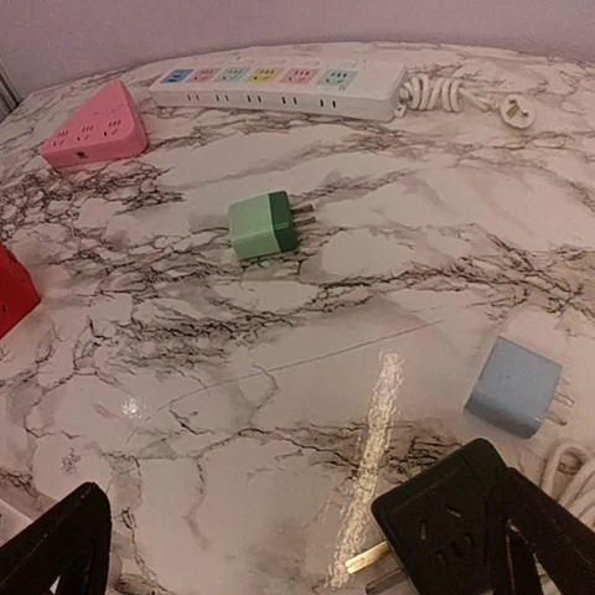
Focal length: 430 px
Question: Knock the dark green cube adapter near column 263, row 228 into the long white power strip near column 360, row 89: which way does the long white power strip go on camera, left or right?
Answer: Right

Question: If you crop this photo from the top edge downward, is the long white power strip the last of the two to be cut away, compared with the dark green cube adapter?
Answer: No

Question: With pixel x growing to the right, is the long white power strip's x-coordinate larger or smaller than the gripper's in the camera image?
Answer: Larger

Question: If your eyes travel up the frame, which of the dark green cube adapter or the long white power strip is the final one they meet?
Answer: The long white power strip

